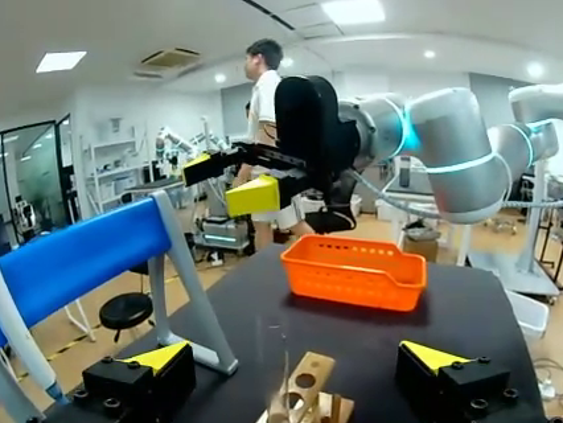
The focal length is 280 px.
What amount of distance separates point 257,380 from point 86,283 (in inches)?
10.67

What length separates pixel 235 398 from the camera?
1.052 ft

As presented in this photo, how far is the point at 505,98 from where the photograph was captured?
363.0 centimetres

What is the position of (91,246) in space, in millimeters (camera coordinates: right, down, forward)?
(-199, 31, 244)

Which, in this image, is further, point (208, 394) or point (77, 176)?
point (77, 176)

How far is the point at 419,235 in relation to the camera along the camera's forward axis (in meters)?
2.153

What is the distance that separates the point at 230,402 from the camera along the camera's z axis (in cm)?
31.3

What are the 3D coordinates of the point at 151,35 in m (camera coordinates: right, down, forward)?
(-1.546, -2.148, 2.598)

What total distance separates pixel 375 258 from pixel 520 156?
0.396 metres

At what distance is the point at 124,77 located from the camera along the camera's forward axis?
3893 mm

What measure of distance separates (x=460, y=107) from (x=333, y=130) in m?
0.158

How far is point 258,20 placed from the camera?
9.029 feet

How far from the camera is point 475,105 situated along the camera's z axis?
265 mm

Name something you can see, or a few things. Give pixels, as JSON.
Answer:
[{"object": "test tube", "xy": [280, 393]}]

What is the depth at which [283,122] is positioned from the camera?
0.296 metres

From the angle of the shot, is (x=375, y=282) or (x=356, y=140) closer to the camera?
(x=356, y=140)

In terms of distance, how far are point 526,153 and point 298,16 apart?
10.632ft

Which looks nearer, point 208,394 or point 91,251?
point 91,251
